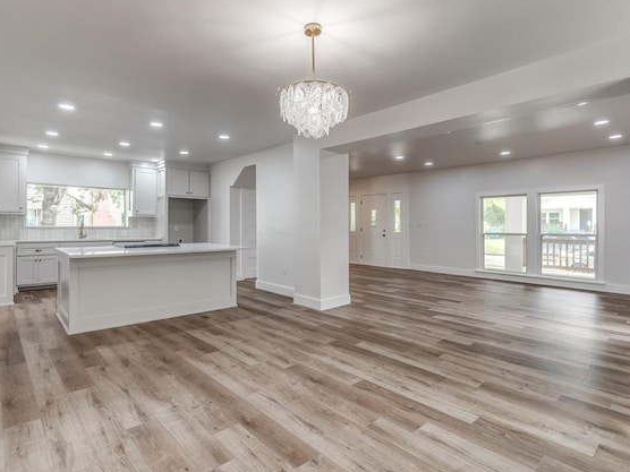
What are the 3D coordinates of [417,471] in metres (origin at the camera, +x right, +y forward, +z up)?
(0.50, 1.82, -1.16)

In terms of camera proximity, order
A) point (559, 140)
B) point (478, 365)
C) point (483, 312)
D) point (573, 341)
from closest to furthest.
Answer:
point (478, 365) → point (573, 341) → point (483, 312) → point (559, 140)

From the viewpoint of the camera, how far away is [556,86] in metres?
2.98

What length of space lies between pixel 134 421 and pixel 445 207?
8119 mm

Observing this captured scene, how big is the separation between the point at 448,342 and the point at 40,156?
7.56 m

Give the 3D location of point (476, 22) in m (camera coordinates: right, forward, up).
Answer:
(1.09, 2.47, 1.45)

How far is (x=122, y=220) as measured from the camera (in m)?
7.76

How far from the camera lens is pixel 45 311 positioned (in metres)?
4.84

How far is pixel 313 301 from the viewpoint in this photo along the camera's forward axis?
524 cm

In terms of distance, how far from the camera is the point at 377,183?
1020 cm

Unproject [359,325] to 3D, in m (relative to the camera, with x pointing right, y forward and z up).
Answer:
(0.53, 4.38, -1.07)

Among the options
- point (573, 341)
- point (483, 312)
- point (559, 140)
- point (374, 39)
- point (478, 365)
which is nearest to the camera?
point (374, 39)

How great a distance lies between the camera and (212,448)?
196cm

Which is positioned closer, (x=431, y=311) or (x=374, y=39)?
(x=374, y=39)

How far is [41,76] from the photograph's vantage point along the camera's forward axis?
127 inches

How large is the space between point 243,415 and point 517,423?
168cm

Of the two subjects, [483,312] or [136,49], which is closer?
[136,49]

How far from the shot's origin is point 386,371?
3.02m

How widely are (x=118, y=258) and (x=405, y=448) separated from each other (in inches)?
146

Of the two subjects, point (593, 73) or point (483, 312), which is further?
point (483, 312)

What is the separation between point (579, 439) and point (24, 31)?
4.41m

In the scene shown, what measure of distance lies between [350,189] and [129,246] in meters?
7.27

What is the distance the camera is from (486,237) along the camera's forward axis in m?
8.30
